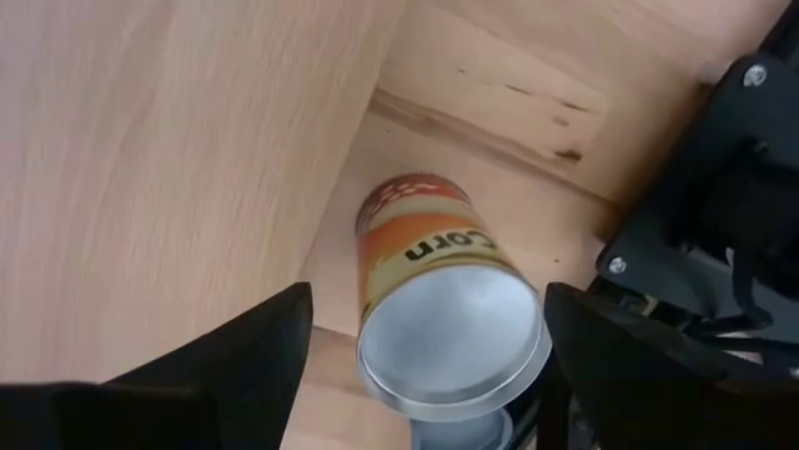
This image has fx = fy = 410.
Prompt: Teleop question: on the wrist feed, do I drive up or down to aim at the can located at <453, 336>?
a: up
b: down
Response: b

